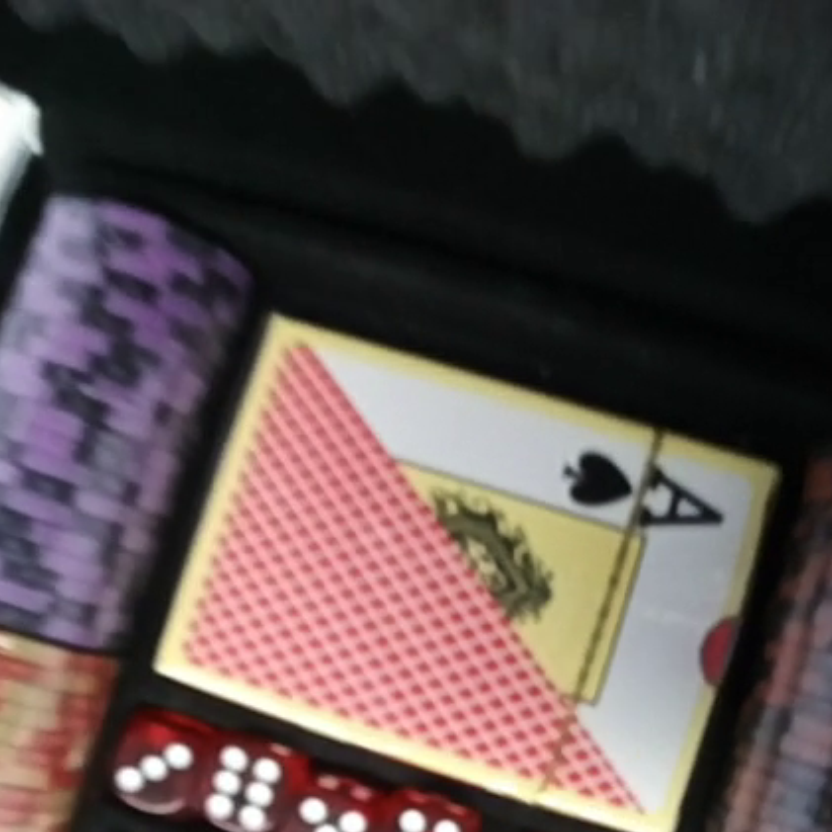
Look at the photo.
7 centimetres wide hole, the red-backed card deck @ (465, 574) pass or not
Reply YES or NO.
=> NO.
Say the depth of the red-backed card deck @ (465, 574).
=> 16.4 centimetres.
